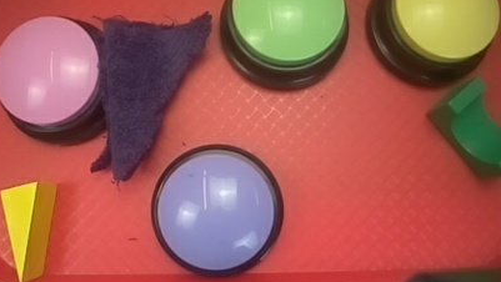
> If the picture were rotated 270 degrees clockwise, would the purple button @ (220,210) appear above or below the yellow wedge?
above
> To crop this photo so the green button @ (286,18) stays in but the yellow button @ (441,11) is cut off, which side should I trim from, right or left?
right
> If a vertical crop line were drawn between the yellow wedge and the yellow button @ (441,11), which side, right or left, should you keep to retain the yellow button @ (441,11)?
right
> If the image were flipped only top to bottom, which side of the green button @ (286,18) would the green arch block @ (482,127) be on, left or right?
right
> A puck slides from the limp dark purple knitted cloth @ (140,84) horizontally toward the right border of the image. Will it go over the image's central vertical line?
yes
